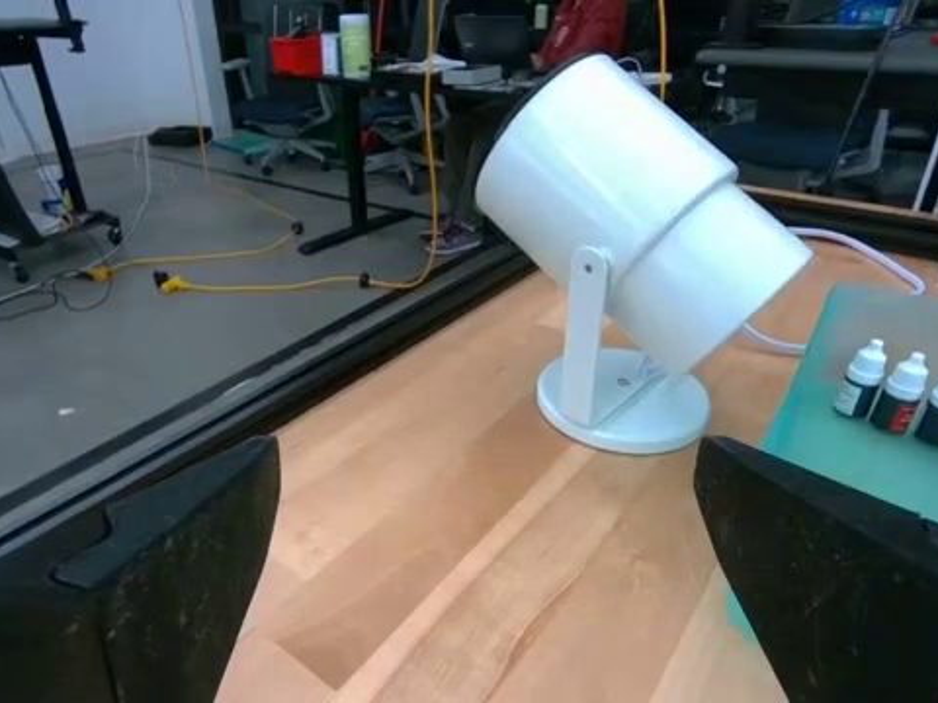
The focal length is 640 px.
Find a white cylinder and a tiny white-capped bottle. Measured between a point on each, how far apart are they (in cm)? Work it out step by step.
White cylinder: pixel (606, 178), depth: about 30.1 cm
Tiny white-capped bottle: pixel (856, 391), depth: about 38.3 cm
Gap across the image: about 20.5 cm
Depth gap = 38.3 - 30.1 = 8.2 cm
Straight-line distance = sqrt(gap across the image^2 + depth gap^2) = sqrt(20.5^2 + 8.2^2) = 22.1 cm
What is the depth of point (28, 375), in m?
1.733
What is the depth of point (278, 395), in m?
0.397
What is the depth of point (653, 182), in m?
0.295
